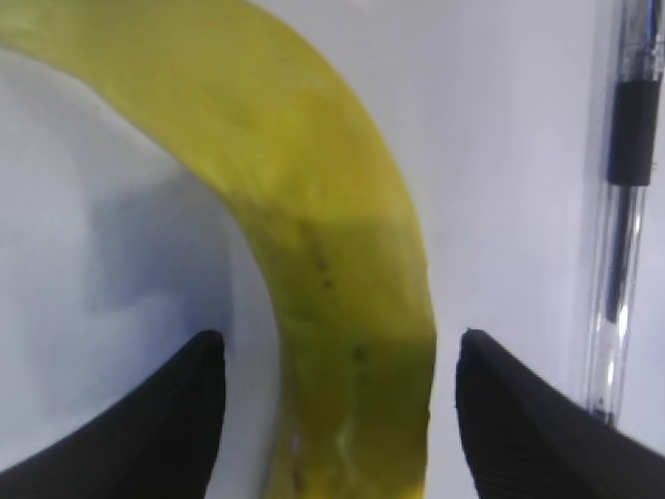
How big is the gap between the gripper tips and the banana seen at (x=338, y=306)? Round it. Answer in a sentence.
That's about 0.03 m.
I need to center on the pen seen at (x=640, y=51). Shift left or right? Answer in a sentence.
I'd say right.
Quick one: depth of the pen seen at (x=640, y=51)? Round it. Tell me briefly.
Approximately 0.15 m.
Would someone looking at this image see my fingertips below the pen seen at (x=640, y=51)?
Yes.
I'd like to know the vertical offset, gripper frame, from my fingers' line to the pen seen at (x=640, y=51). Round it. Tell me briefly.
0.07 m up in the tool frame.
